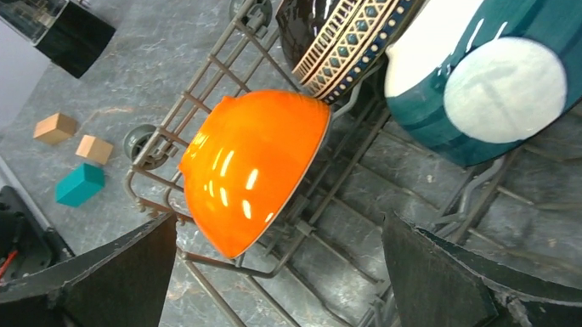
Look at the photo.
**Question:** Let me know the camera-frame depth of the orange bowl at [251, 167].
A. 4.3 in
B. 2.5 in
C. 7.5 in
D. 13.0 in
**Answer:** C.

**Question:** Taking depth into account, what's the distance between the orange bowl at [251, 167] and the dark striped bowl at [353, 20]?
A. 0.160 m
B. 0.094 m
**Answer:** B.

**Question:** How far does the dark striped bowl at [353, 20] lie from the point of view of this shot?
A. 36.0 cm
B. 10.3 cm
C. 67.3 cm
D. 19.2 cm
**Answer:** D.

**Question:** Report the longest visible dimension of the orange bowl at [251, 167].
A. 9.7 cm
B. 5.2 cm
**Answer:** A.

